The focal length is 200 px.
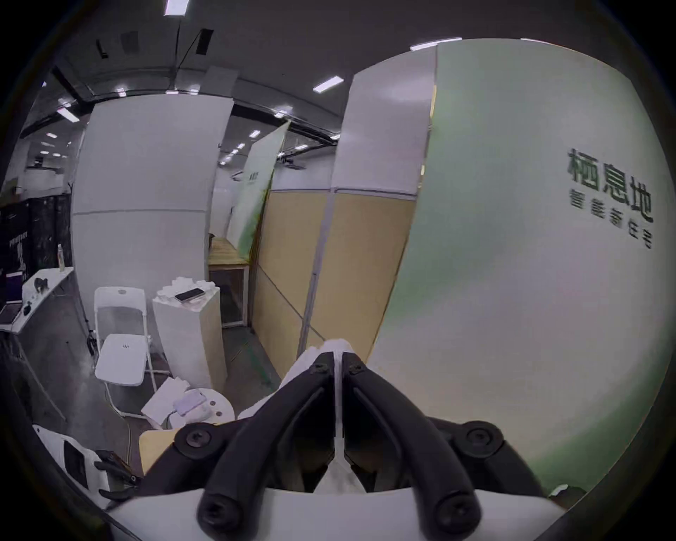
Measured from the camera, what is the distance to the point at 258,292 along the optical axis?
5.551 ft

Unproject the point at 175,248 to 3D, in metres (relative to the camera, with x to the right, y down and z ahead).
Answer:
(-1.057, -0.144, 1.019)

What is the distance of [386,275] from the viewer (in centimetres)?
63.0

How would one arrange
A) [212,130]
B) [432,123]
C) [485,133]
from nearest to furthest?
[485,133], [432,123], [212,130]

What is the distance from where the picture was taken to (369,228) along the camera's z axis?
2.271ft

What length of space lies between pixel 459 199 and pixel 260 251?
61.13 inches

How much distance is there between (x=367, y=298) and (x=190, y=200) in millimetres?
1196

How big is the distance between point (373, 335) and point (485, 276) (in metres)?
0.405

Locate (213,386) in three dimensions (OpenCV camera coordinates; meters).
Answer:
(-0.857, 0.793, 1.053)

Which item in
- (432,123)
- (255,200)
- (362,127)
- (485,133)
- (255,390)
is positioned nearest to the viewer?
(485,133)

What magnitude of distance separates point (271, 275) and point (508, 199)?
1385mm

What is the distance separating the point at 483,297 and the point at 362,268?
0.417 m

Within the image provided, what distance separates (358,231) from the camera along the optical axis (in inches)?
28.82

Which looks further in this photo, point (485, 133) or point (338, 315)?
point (338, 315)

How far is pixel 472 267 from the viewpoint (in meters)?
0.422

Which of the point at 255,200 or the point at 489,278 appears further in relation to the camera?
the point at 255,200

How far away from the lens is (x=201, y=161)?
934 mm

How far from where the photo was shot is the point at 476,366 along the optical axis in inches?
15.26

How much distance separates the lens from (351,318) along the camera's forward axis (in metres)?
0.740

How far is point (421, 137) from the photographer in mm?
526

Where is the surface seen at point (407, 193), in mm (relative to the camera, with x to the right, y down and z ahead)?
(218, -242, 575)

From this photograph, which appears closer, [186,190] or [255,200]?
[186,190]

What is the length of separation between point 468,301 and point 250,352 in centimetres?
194.5
